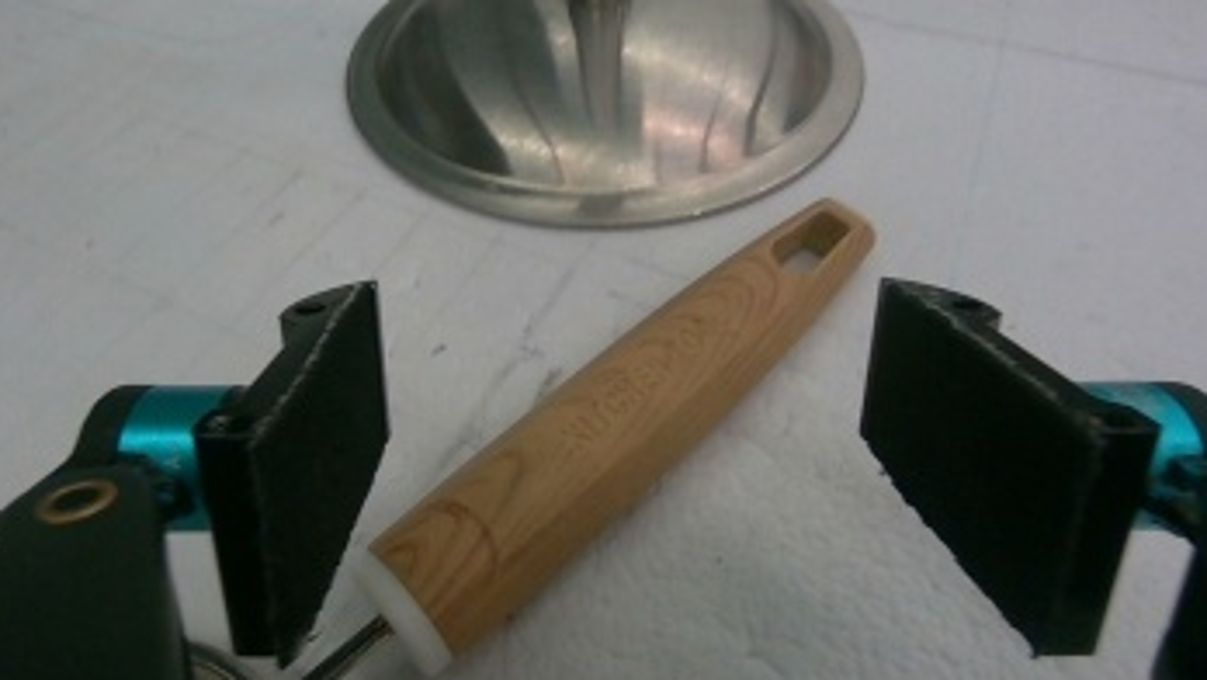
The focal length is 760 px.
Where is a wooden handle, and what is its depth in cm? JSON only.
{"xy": [525, 504], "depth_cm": 11.2}
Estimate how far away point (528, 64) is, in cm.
20.2
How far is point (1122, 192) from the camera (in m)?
0.175
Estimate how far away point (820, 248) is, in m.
0.155
